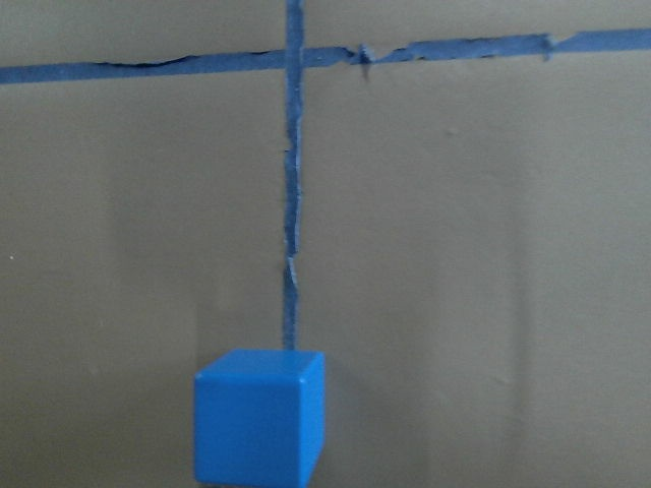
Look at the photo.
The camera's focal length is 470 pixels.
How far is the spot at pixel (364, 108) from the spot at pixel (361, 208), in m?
0.05 meters
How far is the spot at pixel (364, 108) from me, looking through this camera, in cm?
Close to 24 centimeters.
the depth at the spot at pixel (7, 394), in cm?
It's 28 centimeters away.
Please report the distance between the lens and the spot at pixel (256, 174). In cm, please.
I'd say 25 centimeters.
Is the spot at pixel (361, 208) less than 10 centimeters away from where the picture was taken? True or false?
false
